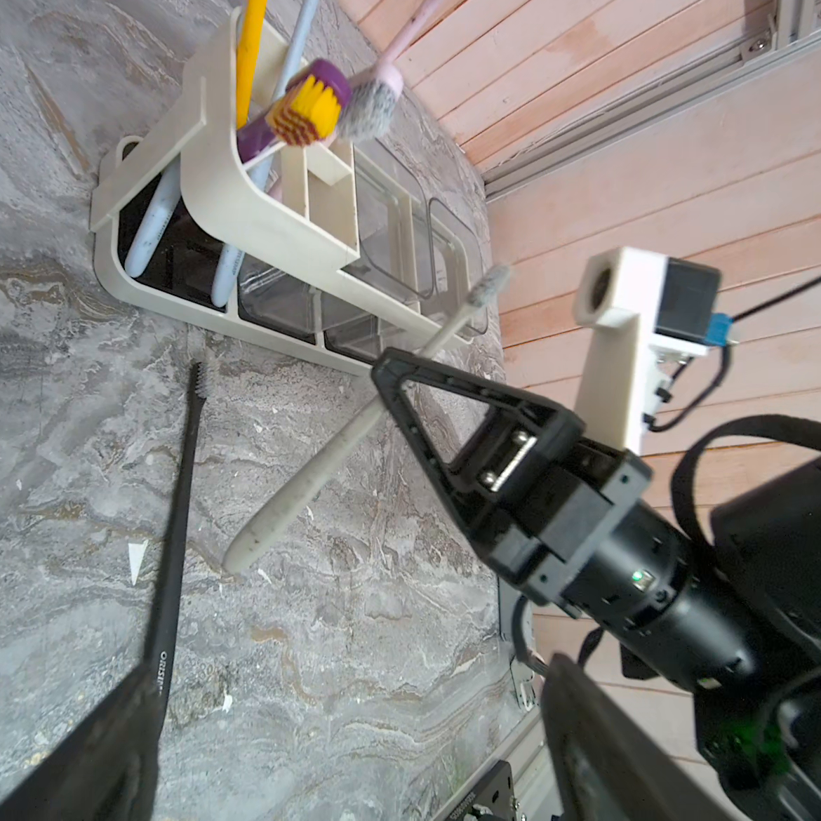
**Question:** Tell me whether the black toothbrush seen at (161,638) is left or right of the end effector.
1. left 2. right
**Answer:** 1

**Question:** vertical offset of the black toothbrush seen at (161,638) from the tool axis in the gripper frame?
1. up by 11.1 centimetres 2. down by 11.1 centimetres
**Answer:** 2

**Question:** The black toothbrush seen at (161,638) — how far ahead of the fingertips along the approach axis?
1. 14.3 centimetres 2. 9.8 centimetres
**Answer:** 2

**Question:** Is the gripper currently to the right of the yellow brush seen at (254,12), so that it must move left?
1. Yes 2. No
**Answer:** 1

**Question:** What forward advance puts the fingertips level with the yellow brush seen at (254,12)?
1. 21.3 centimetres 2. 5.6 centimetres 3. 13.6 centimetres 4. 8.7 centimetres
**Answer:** 3

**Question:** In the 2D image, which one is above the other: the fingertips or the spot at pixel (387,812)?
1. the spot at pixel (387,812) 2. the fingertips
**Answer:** 2

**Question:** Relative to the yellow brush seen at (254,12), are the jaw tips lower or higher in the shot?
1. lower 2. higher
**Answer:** 1

